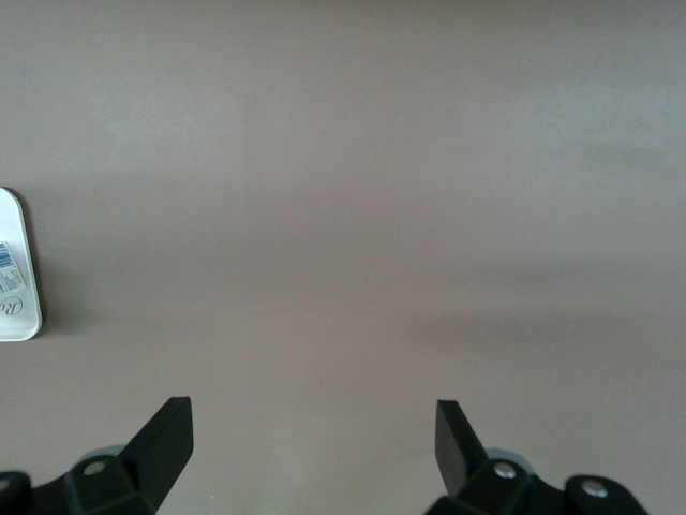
Input: Point to the table.
Output: [311, 435]
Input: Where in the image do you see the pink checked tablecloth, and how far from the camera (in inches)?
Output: I'd need a view that shows the pink checked tablecloth, and this one doesn't.
